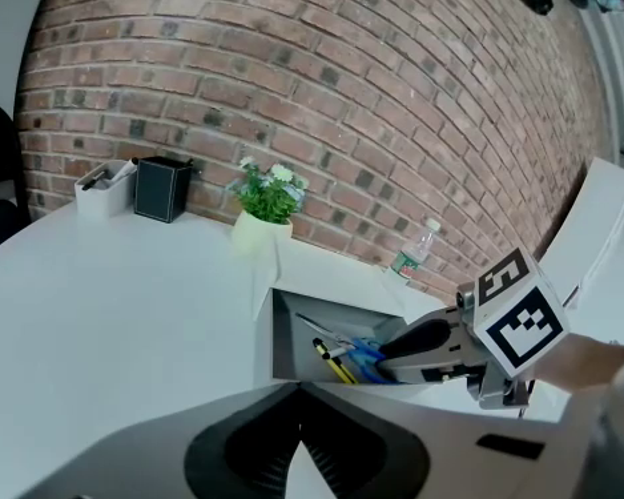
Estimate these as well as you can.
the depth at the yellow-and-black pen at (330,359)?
23.5 cm

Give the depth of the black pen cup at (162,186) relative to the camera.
33.1 cm

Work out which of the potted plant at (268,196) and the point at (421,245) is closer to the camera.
The potted plant at (268,196)

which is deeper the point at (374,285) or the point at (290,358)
The point at (374,285)

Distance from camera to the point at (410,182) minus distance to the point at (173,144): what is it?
15.7 cm

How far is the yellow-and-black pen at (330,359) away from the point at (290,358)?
5.4 cm

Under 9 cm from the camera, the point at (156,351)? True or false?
False

